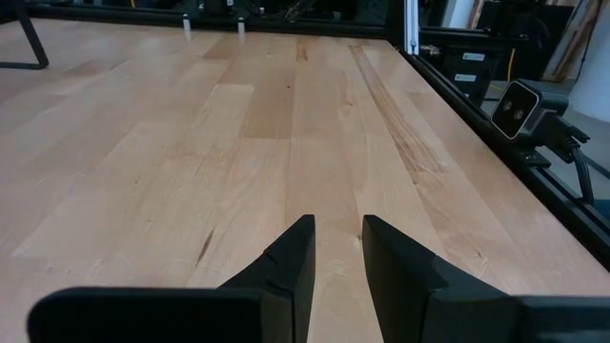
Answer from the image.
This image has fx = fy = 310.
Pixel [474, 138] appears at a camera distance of 30.2 centimetres.
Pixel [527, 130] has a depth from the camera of 25.5 centimetres.
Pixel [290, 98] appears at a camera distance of 35.4 centimetres.
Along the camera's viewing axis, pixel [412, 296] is 6.6 centimetres out.
